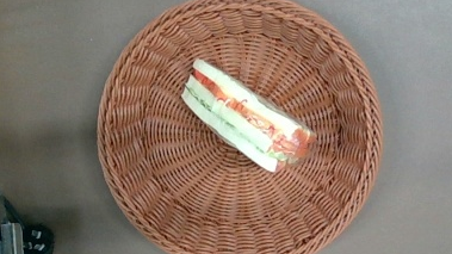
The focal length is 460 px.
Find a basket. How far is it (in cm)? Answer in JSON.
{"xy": [218, 212], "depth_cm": 53.5}
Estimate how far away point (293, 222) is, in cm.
52.5
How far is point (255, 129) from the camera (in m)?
0.412
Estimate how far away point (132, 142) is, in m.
0.507
